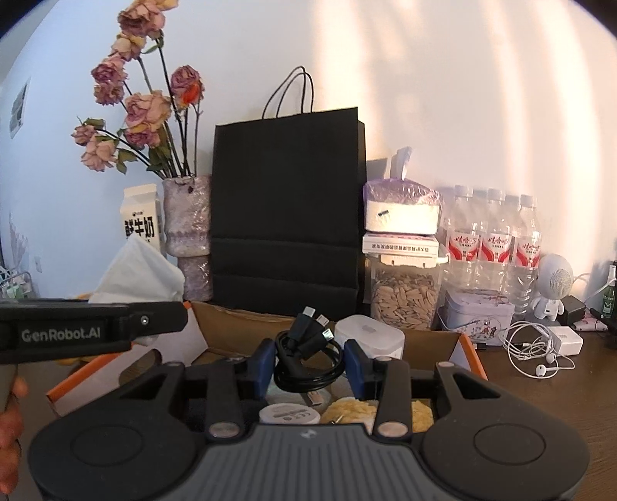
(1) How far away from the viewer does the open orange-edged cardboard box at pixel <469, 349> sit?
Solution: approx. 0.238 meters
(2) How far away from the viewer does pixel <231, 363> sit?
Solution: approx. 0.092 meters
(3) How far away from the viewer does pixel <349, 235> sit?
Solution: approx. 0.401 meters
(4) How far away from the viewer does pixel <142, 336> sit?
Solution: approx. 0.114 meters
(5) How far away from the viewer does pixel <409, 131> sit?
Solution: approx. 0.437 meters
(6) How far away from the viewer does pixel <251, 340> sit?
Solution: approx. 0.338 meters
